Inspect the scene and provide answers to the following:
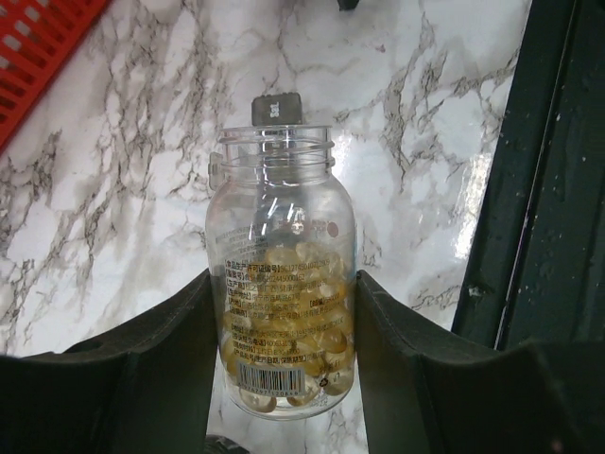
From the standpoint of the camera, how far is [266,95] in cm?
32.0

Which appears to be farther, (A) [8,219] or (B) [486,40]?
(A) [8,219]

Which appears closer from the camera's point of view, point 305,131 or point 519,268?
point 305,131

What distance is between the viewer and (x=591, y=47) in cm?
28.9

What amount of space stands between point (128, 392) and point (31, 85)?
1.233 feet

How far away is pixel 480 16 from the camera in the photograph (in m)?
0.305

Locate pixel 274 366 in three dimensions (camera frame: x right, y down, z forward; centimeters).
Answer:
(-0.9, 4.1, 11.3)

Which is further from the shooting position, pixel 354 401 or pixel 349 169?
pixel 349 169

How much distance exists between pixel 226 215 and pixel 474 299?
0.232 meters

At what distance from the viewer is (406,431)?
70 millimetres

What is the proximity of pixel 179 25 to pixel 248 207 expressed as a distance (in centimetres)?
32.2

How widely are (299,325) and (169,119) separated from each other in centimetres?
28.0

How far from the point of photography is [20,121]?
349 mm

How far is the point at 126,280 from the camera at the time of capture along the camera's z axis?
309 millimetres

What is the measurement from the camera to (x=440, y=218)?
0.921 feet

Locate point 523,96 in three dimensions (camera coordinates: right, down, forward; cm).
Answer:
(17.3, -10.7, 29.1)

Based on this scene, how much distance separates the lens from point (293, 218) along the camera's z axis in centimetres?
10.6
